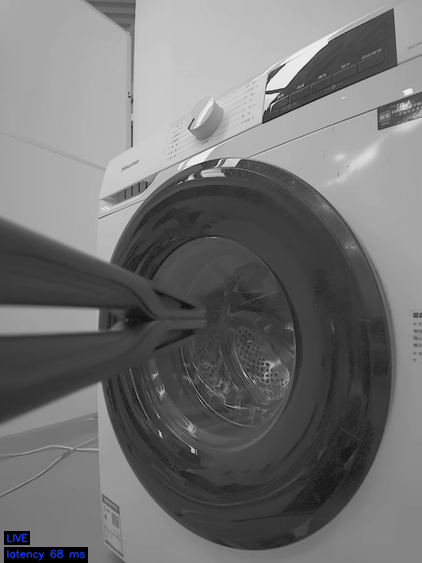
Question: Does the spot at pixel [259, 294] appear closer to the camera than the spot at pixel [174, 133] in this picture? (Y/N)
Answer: Y

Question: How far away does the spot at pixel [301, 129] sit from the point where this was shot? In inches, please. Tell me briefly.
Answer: About 14.4 inches.

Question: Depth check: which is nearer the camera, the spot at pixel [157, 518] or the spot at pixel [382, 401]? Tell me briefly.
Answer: It's the spot at pixel [382, 401].

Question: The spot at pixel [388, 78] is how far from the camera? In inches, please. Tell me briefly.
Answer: Depth: 12.5 inches.

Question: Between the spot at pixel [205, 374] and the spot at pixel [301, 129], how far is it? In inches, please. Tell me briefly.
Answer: Looks like 14.4 inches.

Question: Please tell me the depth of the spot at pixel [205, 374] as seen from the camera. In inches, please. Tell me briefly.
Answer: The spot at pixel [205, 374] sits about 18.2 inches away.

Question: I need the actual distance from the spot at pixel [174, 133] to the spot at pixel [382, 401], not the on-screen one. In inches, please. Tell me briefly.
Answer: Somewhere around 19.2 inches.

